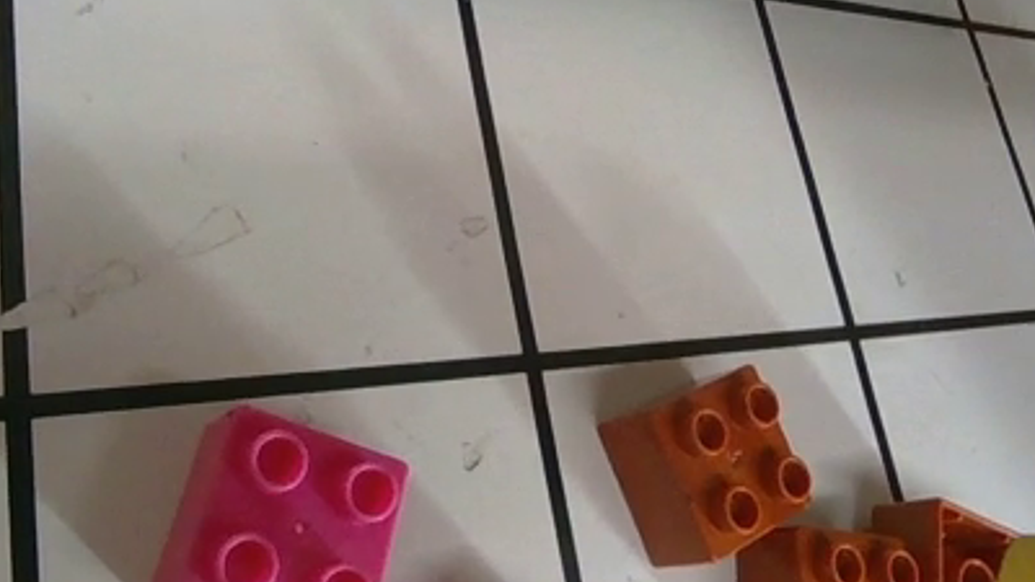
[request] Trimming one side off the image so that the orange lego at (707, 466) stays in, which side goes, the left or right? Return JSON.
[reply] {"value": "left"}
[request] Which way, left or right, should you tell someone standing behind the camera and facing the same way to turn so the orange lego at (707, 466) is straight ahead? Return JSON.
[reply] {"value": "right"}
